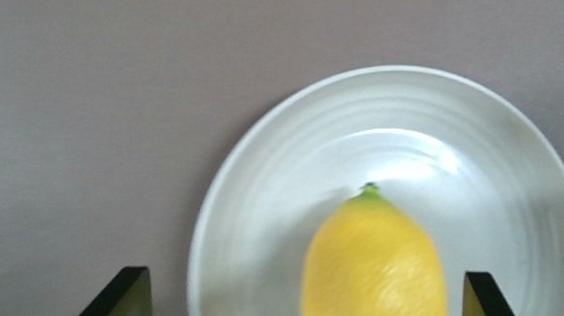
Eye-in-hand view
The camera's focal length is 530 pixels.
Give me the range from the camera to the lemon at (374,285). Reply in plain English.
=> The lemon at (374,285) sits 20.7 cm from the camera.
Is the cream plate at (451,152) inside 30 cm of the manipulator's finger tips? (yes/no)
=> yes
Is the lemon at (374,285) to the gripper's left or to its right? Reply in plain English.
=> To grasp the lemon at (374,285), the jaws have to slide right.
